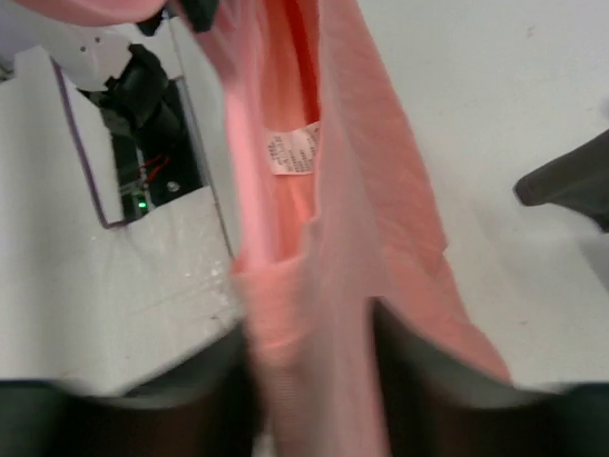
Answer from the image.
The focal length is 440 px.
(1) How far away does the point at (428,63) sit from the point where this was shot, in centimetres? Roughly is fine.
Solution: 58
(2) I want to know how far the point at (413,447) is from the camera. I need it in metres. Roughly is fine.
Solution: 0.07
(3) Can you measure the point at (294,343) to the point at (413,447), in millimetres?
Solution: 51
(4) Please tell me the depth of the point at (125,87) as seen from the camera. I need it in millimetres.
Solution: 488
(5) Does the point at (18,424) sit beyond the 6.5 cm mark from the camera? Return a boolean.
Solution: False
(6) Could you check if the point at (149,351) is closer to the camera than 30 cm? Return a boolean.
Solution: False
